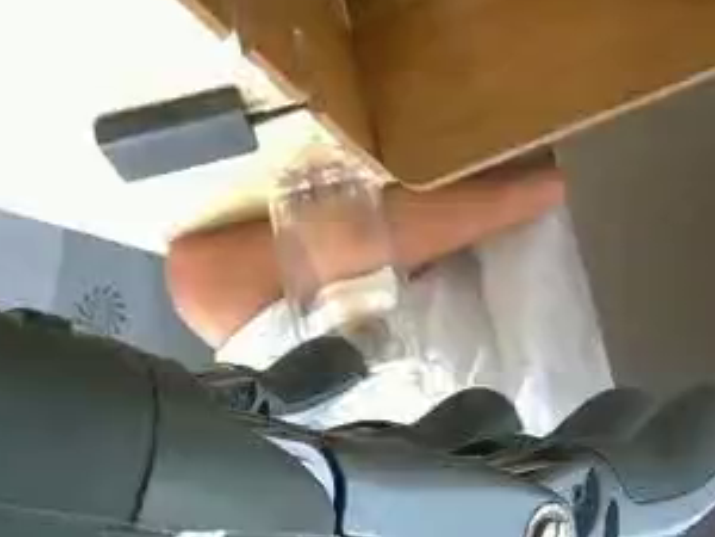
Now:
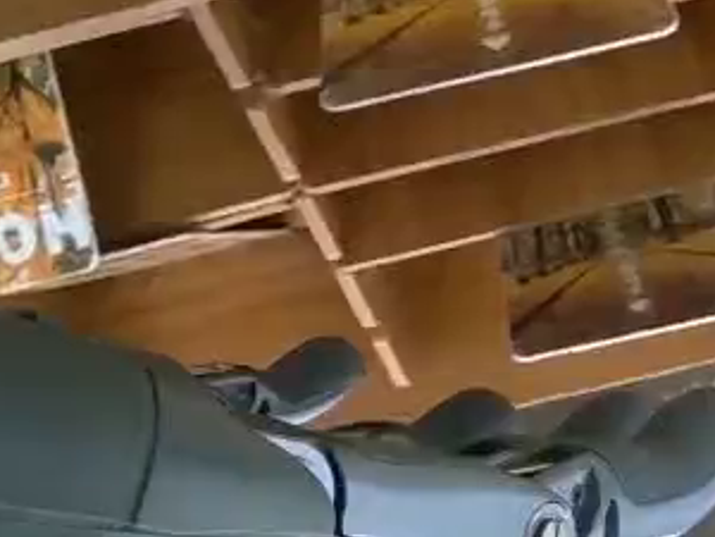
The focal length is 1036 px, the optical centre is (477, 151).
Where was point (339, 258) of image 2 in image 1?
out of view
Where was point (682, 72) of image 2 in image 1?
out of view
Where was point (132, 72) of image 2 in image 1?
out of view
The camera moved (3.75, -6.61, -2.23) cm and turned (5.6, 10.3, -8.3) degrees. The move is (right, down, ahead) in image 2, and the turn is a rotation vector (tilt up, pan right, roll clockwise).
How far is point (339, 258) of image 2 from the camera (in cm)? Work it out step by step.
In image 1: out of view, so can't triangulate
Estimated depth ≈ 23.2 cm
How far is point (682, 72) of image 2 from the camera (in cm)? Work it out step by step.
In image 1: out of view, so can't triangulate
Estimated depth ≈ 21.5 cm
